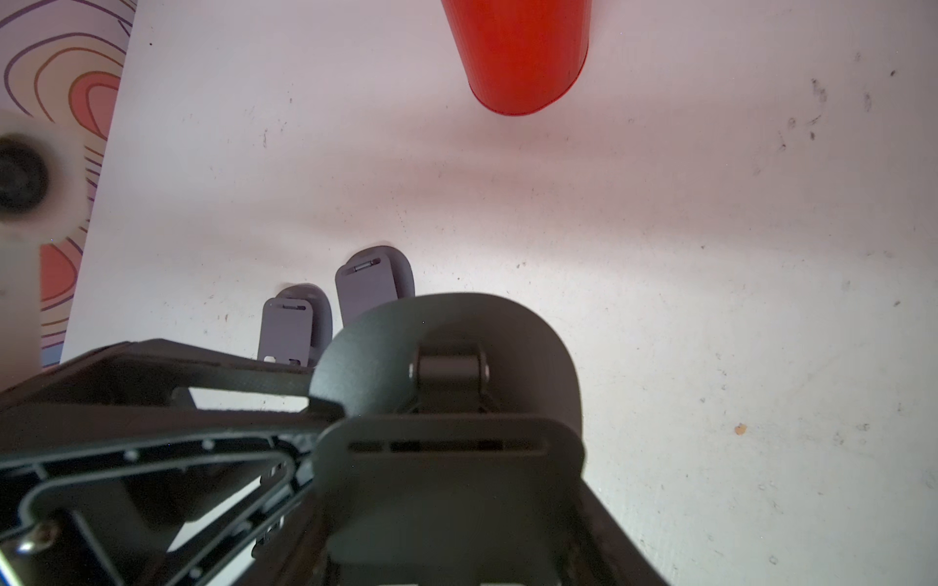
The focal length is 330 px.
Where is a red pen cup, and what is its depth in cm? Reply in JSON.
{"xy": [522, 41], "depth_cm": 22.7}
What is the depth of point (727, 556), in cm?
22.4
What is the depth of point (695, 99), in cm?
25.5
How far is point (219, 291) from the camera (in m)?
0.391
